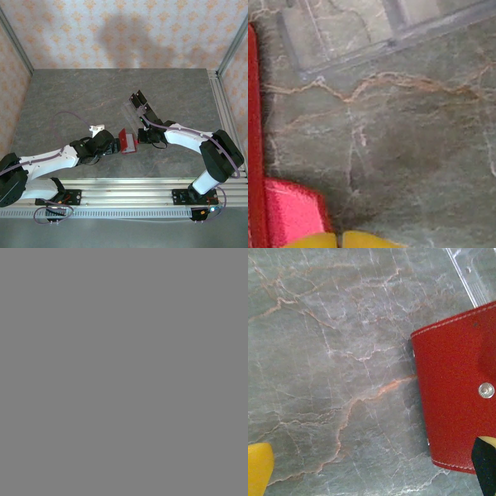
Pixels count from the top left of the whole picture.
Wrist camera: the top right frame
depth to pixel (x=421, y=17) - 11 centimeters
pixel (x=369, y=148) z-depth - 12 centimeters
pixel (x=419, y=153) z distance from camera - 12 centimeters
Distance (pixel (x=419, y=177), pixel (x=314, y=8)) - 5 centimeters
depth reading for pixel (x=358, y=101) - 12 centimeters
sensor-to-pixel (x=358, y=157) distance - 12 centimeters
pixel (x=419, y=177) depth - 12 centimeters
